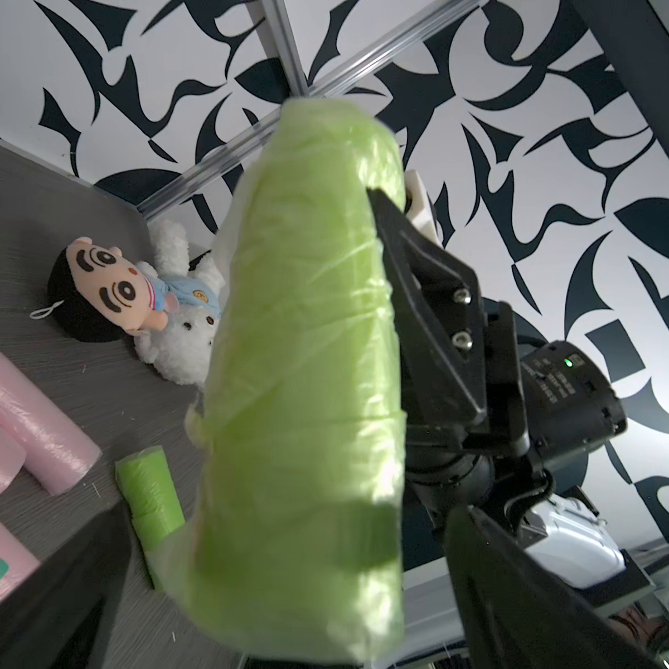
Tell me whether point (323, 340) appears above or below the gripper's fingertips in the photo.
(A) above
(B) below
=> A
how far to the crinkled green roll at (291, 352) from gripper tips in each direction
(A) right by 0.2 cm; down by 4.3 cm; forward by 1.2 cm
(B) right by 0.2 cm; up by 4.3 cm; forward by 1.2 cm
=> B
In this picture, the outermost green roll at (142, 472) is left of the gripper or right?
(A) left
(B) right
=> A
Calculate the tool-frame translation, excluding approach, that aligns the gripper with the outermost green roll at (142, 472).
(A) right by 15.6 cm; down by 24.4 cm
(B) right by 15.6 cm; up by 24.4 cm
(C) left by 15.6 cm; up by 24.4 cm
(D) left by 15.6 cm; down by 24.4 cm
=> D
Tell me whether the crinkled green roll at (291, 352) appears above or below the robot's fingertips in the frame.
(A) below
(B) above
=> B
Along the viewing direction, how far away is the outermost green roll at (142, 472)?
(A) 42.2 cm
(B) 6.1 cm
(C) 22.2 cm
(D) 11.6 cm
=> A
